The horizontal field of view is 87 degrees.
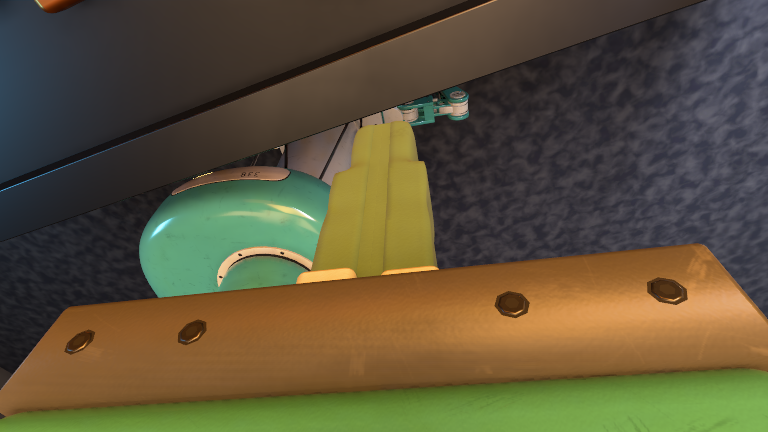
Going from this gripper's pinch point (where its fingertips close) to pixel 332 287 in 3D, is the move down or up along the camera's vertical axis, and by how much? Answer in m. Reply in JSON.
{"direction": "down", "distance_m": 0.037}

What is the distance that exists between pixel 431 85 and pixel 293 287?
33.7cm

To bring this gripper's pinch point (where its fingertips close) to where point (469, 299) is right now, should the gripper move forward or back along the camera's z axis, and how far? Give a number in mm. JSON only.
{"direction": "back", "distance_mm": 89}

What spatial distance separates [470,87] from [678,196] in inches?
35.66

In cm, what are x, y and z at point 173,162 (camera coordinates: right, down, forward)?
(-22.4, -5.7, 43.6)

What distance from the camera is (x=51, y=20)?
1.244ft

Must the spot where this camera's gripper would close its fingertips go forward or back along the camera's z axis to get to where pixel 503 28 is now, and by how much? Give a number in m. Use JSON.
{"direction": "forward", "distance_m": 0.192}

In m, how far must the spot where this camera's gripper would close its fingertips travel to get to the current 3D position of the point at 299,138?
0.281

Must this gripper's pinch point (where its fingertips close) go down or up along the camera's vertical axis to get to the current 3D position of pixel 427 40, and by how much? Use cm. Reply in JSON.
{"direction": "up", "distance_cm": 12.5}

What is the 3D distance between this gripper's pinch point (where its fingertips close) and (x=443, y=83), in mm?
248

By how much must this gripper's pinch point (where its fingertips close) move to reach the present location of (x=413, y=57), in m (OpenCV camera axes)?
(0.025, -0.114, 0.209)

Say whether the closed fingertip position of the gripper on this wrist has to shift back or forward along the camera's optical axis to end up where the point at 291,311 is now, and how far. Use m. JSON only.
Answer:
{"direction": "back", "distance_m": 0.085}

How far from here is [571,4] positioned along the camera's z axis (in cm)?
33.0

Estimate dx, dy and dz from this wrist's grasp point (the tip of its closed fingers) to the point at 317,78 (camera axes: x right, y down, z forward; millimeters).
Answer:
(-62, -101, 224)

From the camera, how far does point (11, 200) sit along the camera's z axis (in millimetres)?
476

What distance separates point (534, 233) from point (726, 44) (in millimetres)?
822

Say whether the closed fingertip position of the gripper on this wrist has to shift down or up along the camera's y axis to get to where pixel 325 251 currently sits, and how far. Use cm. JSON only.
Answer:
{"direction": "down", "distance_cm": 3.3}

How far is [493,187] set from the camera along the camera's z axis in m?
1.507

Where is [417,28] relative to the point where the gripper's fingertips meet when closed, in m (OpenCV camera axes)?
(0.027, -0.133, 0.195)

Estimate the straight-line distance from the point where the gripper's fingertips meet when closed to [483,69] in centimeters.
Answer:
25.3
